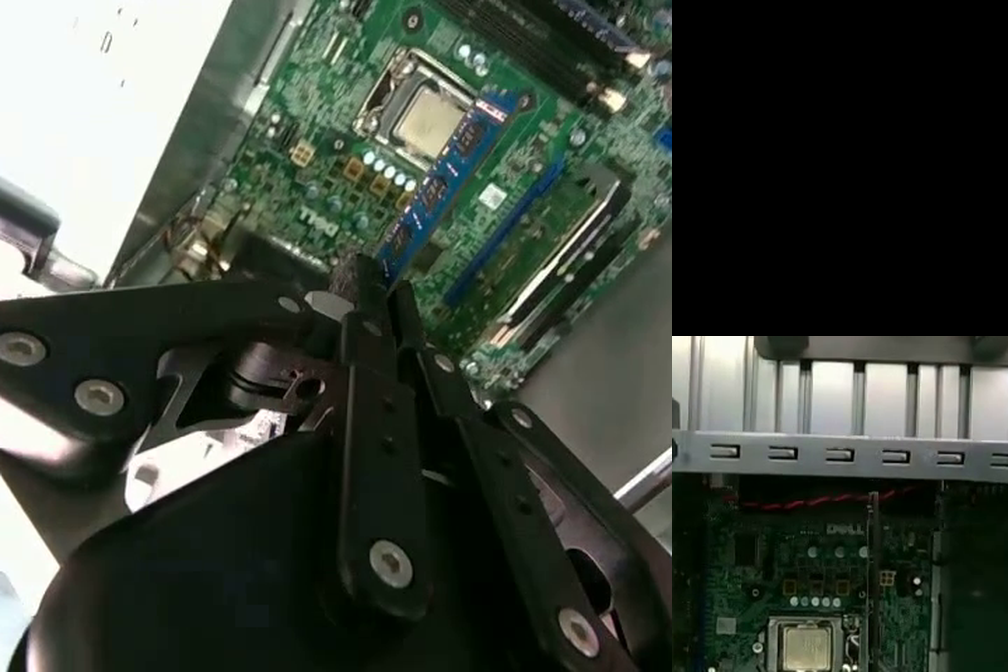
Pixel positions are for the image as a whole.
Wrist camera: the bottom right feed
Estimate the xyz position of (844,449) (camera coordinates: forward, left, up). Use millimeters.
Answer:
(196, -2, 21)

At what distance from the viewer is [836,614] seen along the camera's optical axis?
35.0 cm

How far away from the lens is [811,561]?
1.157 ft

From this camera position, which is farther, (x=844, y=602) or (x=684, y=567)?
(x=844, y=602)

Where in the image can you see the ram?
(871,576)

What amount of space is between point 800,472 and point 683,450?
1.80 inches

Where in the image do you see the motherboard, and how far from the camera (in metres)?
[756, 564], 0.350 metres

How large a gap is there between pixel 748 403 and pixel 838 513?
0.103 m

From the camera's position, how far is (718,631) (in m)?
0.349

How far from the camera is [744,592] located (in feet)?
1.150

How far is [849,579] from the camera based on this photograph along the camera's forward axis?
1.163 feet

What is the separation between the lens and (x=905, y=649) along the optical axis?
35.8cm

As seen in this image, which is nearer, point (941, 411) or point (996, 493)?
point (996, 493)

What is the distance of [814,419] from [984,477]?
7.37 inches

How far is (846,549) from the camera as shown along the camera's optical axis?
35.4 centimetres

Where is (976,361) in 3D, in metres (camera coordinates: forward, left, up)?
(0.367, -0.101, 0.105)

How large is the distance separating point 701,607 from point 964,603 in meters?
0.174

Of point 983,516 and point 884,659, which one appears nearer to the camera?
point 983,516

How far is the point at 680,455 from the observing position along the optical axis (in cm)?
19.2
